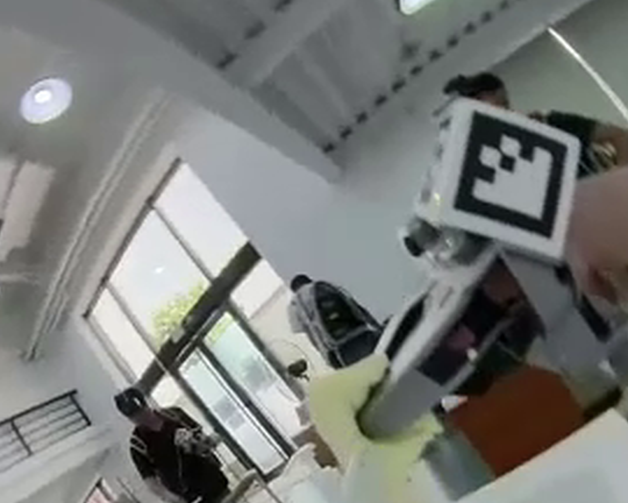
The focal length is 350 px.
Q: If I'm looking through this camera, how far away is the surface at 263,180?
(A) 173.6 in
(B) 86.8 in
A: A
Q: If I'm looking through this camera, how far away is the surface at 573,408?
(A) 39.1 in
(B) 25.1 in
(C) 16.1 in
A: A
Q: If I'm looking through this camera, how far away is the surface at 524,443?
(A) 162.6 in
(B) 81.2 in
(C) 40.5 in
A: C
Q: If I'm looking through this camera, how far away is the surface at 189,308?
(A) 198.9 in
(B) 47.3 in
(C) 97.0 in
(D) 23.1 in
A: A
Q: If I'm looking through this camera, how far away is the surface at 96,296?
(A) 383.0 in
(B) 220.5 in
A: B
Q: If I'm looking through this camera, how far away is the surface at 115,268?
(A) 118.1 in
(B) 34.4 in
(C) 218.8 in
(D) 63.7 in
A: C
